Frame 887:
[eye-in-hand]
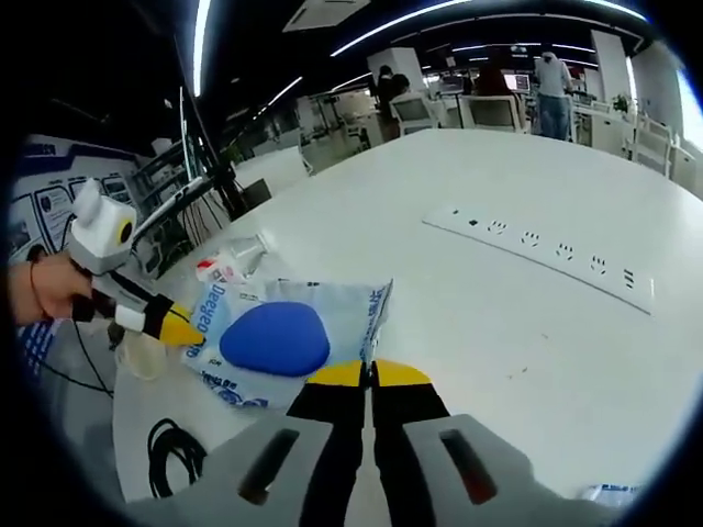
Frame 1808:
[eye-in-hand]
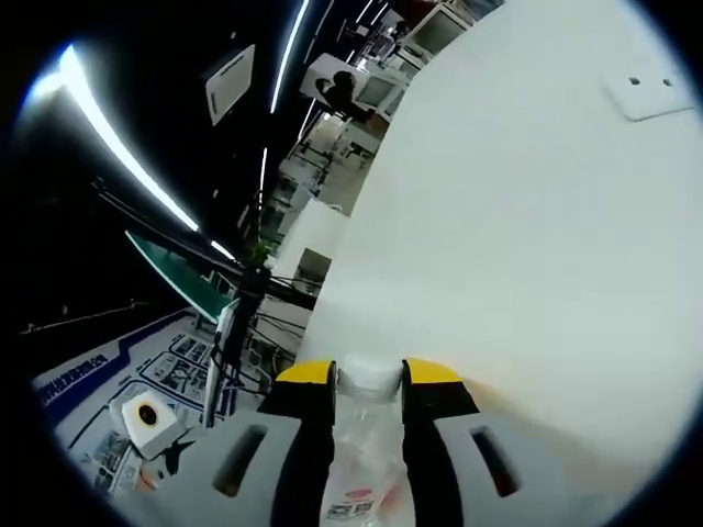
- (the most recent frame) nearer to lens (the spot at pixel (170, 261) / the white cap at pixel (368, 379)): the white cap at pixel (368, 379)
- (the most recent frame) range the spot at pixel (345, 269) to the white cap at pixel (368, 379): 27.5 cm
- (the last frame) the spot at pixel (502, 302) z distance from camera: 11.2 cm
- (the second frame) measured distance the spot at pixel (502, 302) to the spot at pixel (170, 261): 50.4 cm
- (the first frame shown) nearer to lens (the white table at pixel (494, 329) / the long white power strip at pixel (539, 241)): the white table
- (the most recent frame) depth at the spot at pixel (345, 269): 36.6 cm
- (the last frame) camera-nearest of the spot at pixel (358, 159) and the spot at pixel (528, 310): the spot at pixel (528, 310)
